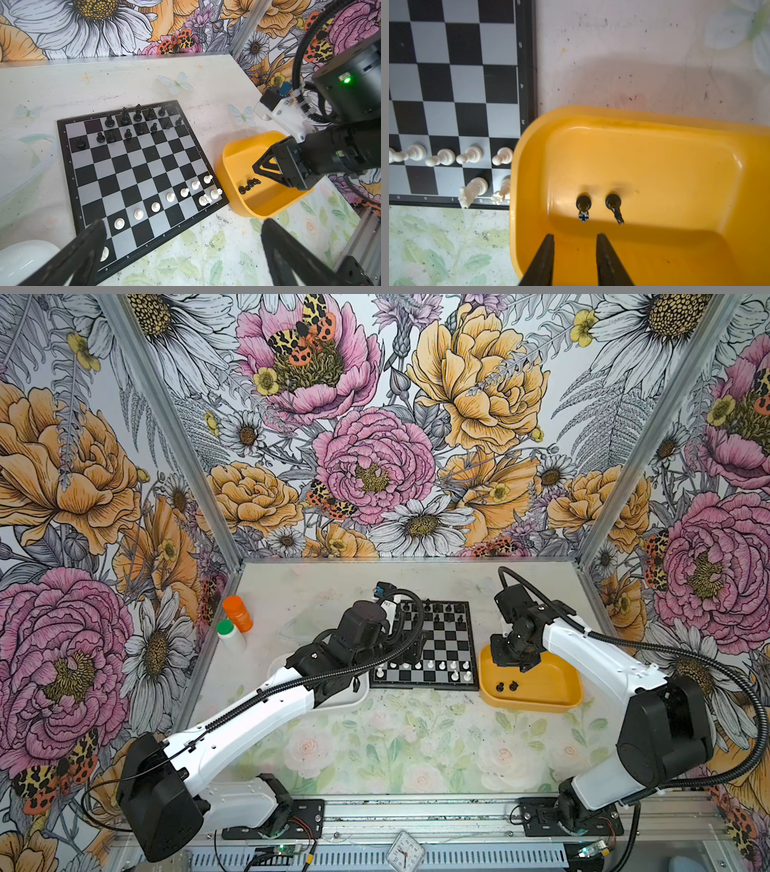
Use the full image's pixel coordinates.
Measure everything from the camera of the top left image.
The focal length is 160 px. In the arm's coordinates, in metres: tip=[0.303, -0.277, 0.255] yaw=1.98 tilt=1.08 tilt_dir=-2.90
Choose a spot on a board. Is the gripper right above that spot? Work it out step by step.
Board: at (135, 170)
Going straight down, the gripper lands at: (144, 246)
Error right in the image ≈ -0.034 m
Error up in the image ≈ 0.123 m
Image right, in the arm's axes = (cos(yaw), sin(yaw)) = (cos(1.98), sin(1.98)) = (-0.398, 0.917)
Image up, in the arm's axes = (-sin(yaw), cos(yaw)) = (-0.917, -0.398)
Move = error right · image right + error up · image up = -0.034 · (-0.398, 0.917) + 0.123 · (-0.917, -0.398) = (-0.099, -0.080) m
New position = tip + move = (0.303, -0.277) + (-0.099, -0.080) = (0.204, -0.357) m
Length of the move = √((-0.099)² + (-0.080)²) = 0.127 m
Lined up (within 0.02 m)? 0.127 ≥ 0.02, so no
